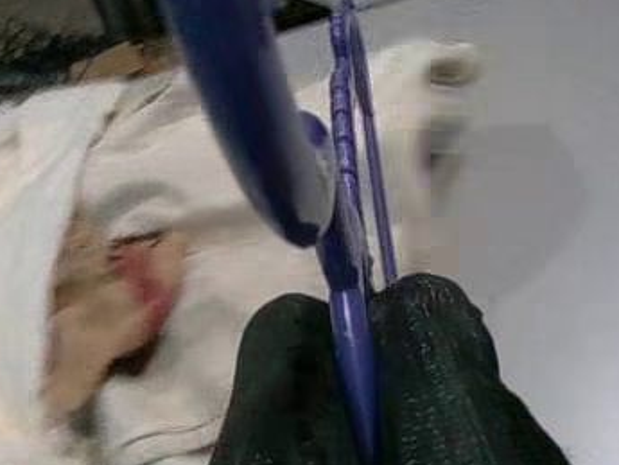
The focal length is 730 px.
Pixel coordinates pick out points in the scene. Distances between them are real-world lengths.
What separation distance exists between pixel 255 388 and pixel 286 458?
1.1cm

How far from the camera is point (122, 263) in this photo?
0.321 meters

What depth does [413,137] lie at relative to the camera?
1.222 ft

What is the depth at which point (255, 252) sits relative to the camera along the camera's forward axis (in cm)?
31.6

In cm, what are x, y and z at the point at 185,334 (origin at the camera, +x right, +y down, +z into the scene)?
(-4.7, 3.9, 27.6)

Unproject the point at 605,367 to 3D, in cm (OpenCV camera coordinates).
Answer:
(12.4, 5.6, 29.9)

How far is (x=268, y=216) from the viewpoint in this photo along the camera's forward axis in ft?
0.235

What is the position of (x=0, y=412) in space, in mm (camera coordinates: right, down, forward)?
(-113, 66, 263)

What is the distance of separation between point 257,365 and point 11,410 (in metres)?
0.217

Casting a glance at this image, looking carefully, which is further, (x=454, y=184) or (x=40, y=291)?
(x=454, y=184)

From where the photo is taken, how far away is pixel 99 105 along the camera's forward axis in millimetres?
515

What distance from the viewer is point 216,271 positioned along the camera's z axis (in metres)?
0.302

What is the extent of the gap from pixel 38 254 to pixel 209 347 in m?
0.109

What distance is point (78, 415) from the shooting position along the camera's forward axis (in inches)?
9.98

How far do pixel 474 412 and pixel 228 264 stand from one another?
0.247 meters

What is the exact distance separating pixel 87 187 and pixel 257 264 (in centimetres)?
12.5

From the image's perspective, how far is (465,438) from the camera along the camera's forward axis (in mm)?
63

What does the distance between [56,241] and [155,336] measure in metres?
0.088

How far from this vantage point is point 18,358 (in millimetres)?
277
